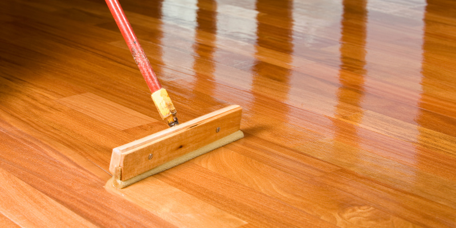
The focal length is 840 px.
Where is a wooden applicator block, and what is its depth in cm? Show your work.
Location: (174, 145)
Endpoints: (110, 171), (240, 117)
Apparent size = √((240 − 110)² + (171 − 117)²) = 141 px
Actual size ≈ 31.5 cm
Depth = focal length × actual size ÷ apparent size = 840 × 31.5 ÷ 141 = 187.7 cm
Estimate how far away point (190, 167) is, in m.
1.902
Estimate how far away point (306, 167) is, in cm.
191.2
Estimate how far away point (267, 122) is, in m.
2.171
